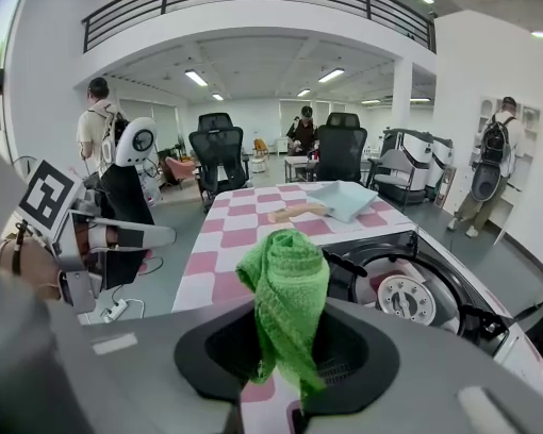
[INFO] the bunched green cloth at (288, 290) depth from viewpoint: 7 centimeters
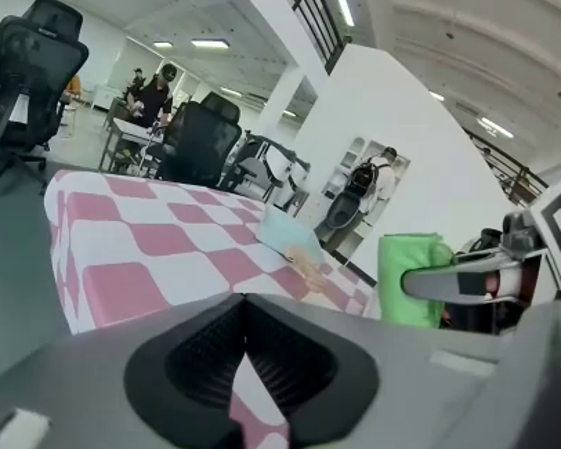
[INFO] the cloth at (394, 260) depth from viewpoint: 21 centimeters
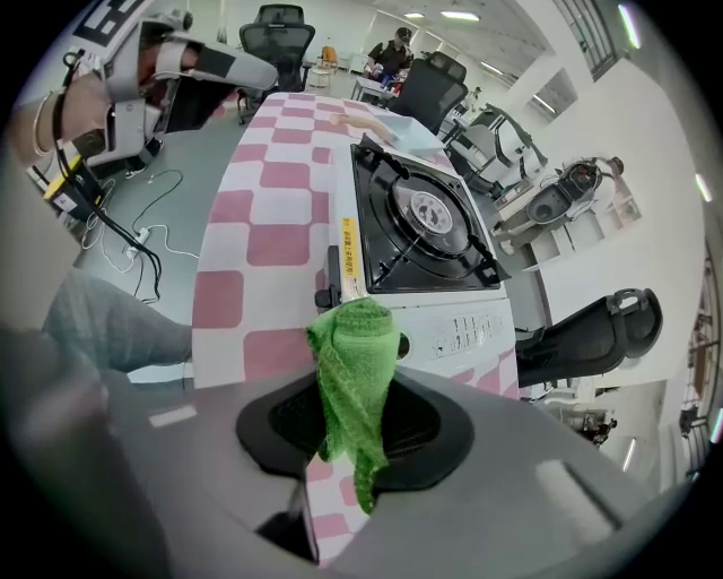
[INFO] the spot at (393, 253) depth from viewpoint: 16 centimeters
